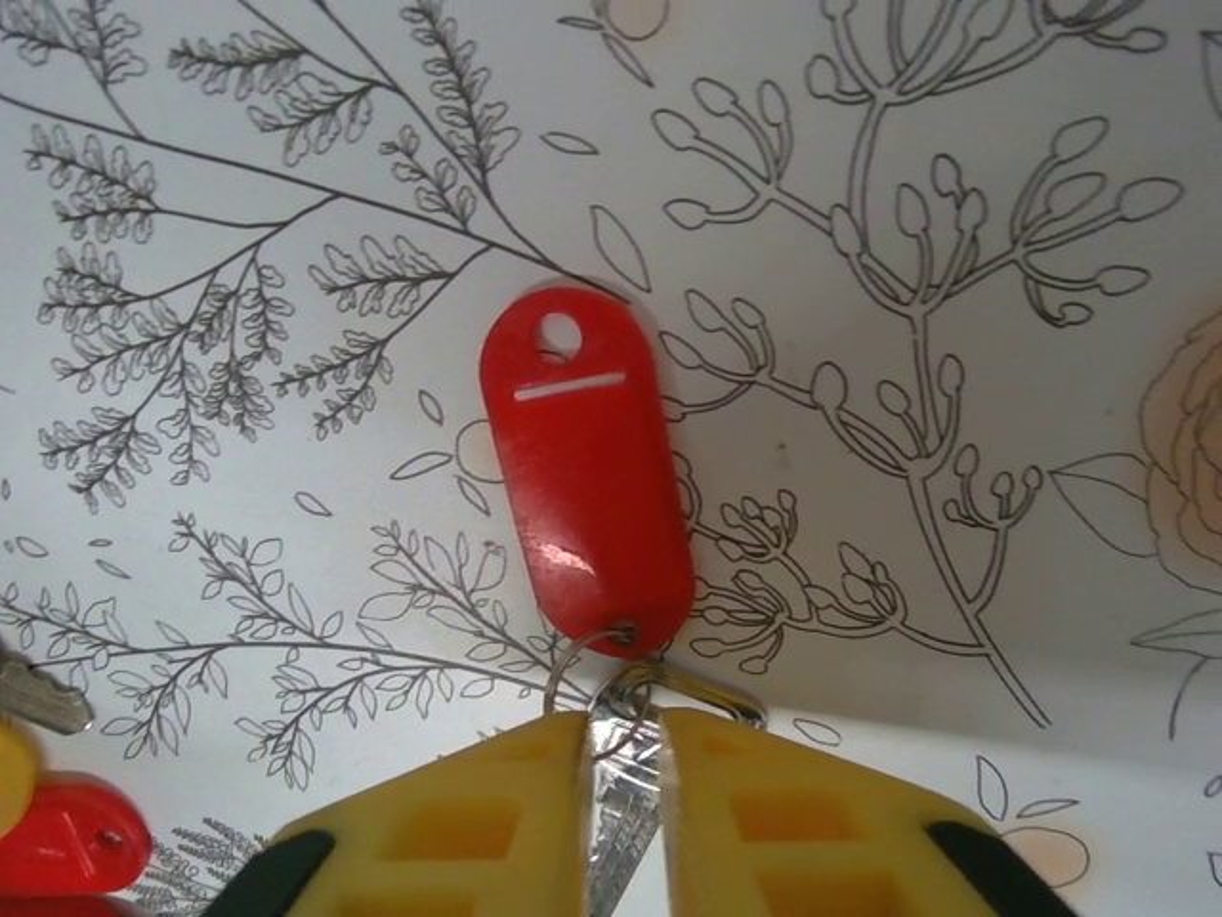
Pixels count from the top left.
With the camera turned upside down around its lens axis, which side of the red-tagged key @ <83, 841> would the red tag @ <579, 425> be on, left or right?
left
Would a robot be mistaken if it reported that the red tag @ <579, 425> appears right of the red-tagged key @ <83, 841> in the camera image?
no
